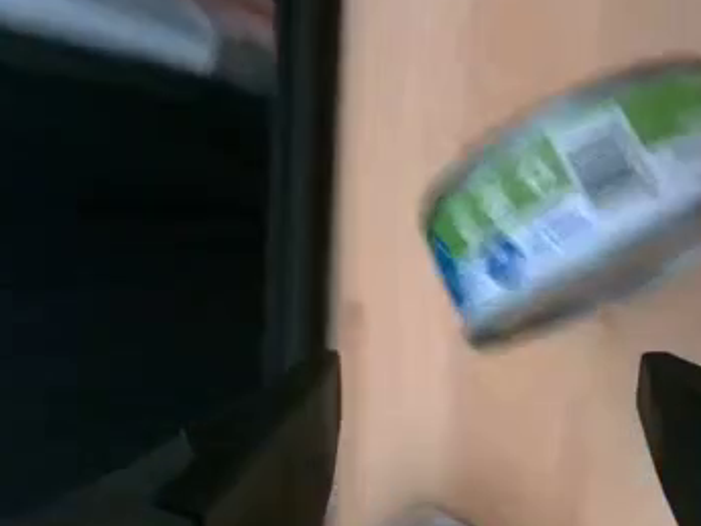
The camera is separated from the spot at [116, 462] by 111 centimetres.
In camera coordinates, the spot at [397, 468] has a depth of 27 centimetres.
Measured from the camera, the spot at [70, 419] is 106 centimetres away.
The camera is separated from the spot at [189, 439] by 8 centimetres.
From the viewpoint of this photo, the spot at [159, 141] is 120 centimetres away.
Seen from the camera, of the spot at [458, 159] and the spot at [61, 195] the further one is the spot at [61, 195].
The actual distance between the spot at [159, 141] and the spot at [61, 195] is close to 20 centimetres.
